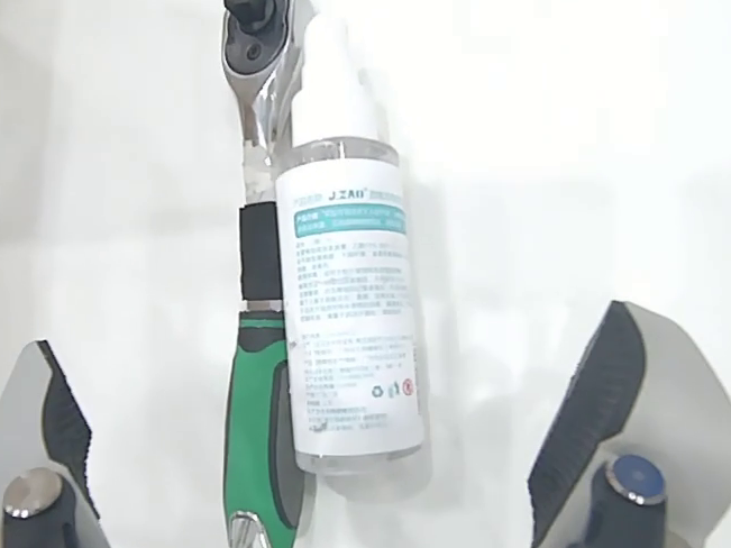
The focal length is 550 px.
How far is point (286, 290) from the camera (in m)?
0.166
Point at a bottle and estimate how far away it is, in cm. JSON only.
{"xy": [340, 182], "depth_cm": 15.7}
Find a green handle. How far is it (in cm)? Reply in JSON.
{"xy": [259, 466], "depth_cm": 17.9}
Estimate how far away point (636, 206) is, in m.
0.159
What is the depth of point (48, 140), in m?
0.259
